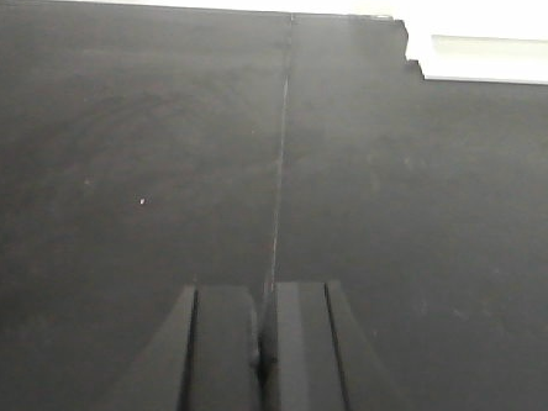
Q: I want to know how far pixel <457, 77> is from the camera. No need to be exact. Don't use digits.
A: Sixty-one centimetres
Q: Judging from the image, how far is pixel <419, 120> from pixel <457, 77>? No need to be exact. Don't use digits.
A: Eleven centimetres
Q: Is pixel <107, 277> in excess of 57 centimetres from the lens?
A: No
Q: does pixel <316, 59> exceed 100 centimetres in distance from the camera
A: No
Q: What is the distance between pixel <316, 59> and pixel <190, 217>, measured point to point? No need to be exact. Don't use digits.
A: Thirty-one centimetres
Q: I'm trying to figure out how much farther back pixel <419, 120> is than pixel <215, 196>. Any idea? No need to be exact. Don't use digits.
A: Eleven centimetres
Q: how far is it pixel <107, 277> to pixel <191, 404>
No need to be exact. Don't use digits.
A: Twenty-eight centimetres
